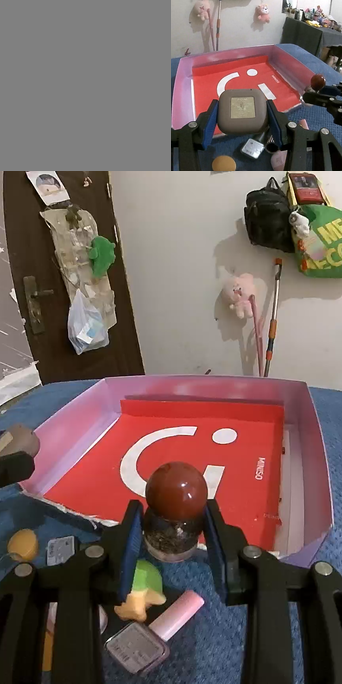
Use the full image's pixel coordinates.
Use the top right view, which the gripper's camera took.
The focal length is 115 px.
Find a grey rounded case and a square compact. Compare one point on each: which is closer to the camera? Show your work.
Grey rounded case: at (242, 112), depth ≈ 9.9 cm
Square compact: at (252, 149), depth ≈ 15.7 cm
Compare the depths: 9.9 < 15.7
Closer: grey rounded case
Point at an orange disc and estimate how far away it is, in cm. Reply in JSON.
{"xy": [224, 165], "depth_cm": 13.2}
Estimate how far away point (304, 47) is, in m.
1.263
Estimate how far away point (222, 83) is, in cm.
31.6
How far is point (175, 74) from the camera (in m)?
0.347
